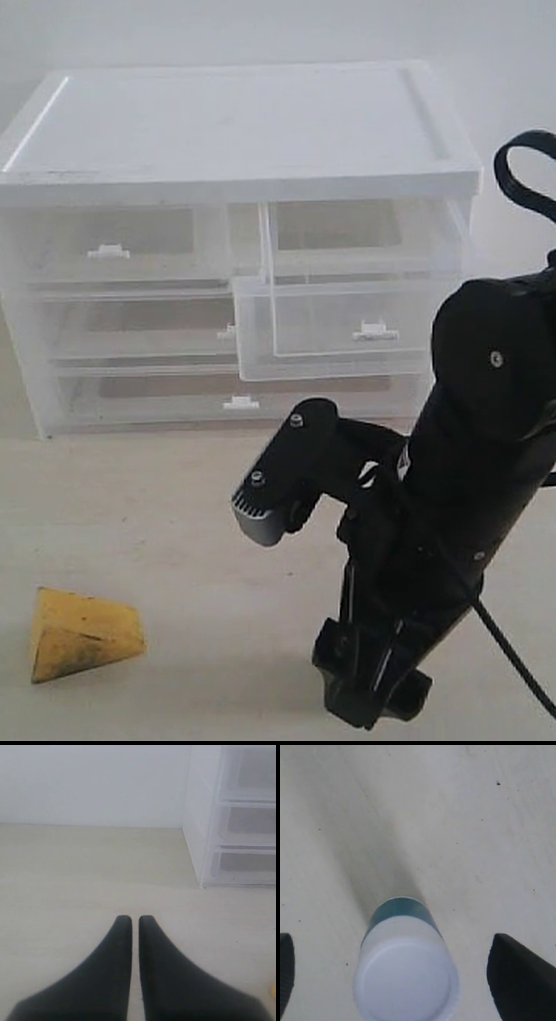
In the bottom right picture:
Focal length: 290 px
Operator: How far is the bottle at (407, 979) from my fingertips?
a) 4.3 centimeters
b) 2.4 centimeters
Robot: b) 2.4 centimeters
